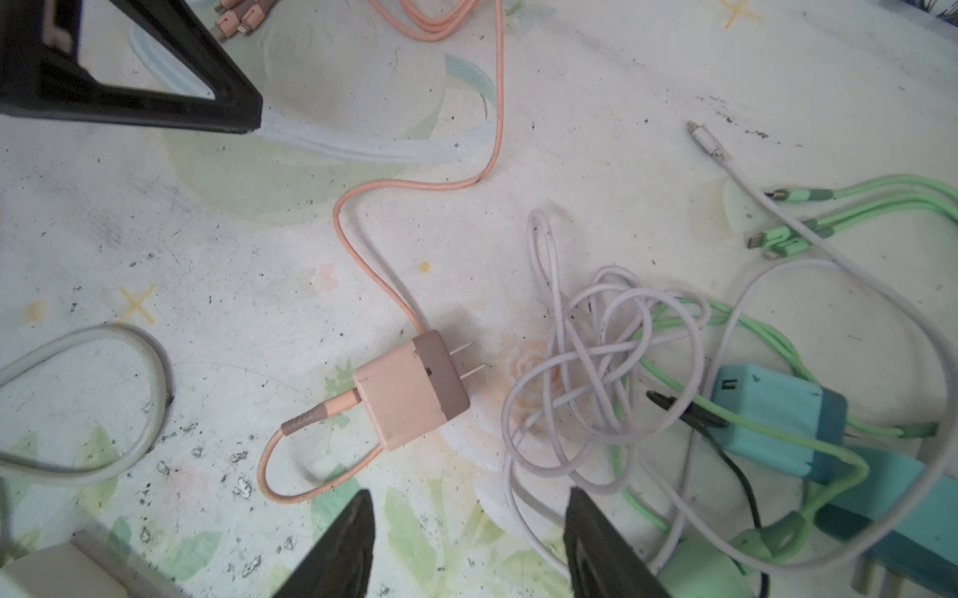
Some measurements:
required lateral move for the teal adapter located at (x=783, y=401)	right
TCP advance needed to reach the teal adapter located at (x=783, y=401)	6cm
